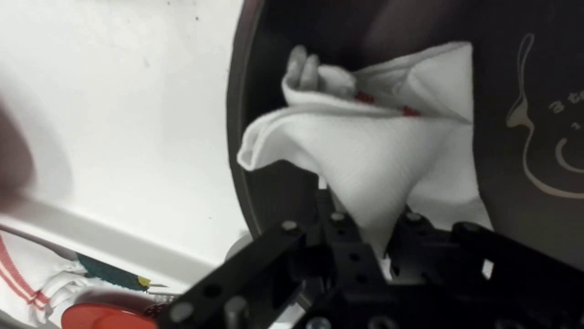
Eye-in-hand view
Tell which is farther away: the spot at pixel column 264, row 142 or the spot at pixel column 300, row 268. spot at pixel column 264, row 142
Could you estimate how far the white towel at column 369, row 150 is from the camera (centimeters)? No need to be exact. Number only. 13
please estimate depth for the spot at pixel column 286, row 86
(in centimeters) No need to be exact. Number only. 15
